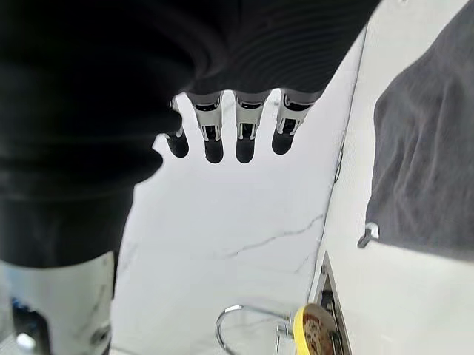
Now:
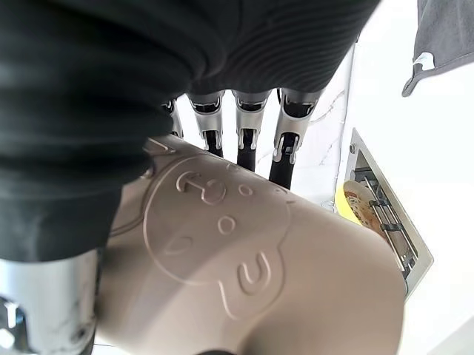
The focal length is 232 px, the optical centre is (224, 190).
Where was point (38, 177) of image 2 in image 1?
on the gripper
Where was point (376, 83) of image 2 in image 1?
[344, 226]
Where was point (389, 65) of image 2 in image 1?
[353, 216]
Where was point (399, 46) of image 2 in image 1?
[360, 205]
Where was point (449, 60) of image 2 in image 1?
[387, 239]
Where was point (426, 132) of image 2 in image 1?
[371, 291]
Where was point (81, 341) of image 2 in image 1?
on the gripper
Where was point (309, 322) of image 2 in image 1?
out of view
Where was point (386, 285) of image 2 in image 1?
out of view
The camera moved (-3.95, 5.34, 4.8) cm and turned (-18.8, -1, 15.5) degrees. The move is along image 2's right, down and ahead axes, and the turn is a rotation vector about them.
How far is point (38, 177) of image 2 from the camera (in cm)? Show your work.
Same point in image 1: it moves with the camera, so can't triangulate
Depth by eye ≈ 4.8 cm
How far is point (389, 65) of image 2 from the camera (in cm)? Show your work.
Same point in image 1: (353, 216)
Lens distortion: small
With the camera's turn undone = (353, 216) rotated by (18.8, 1, -15.5) degrees = (356, 101)
Parallax in y = 101 − 65 = 36 px
Pixels from centre = 101 − 190 = -89 px
Depth = (focal length × move down − pixels from centre × move ahead) / parallax = (232 × 5.34 − (-89) × 4.8) / 36 = (1238.88 − (-427.2)) / 36 = 1666.08 / 36 = 46.3 cm
